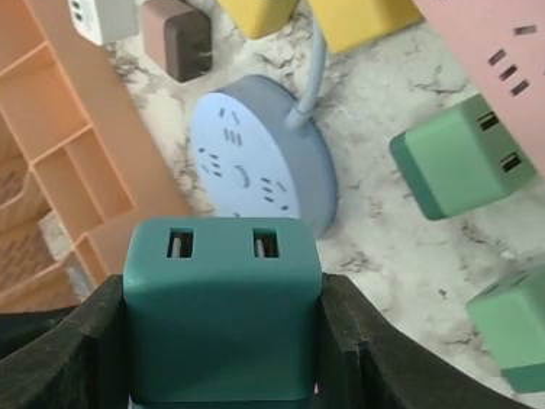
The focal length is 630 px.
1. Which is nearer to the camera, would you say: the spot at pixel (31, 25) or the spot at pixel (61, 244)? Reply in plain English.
In this photo, of the spot at pixel (31, 25) and the spot at pixel (61, 244), the one closer to the camera is the spot at pixel (31, 25).
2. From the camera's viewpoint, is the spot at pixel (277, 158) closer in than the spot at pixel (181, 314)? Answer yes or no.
No.
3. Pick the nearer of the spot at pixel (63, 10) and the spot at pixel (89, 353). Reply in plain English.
Weighing the spot at pixel (63, 10) against the spot at pixel (89, 353) for camera distance, the nearer is the spot at pixel (89, 353).
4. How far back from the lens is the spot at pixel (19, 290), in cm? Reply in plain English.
The spot at pixel (19, 290) is at a depth of 72.7 cm.
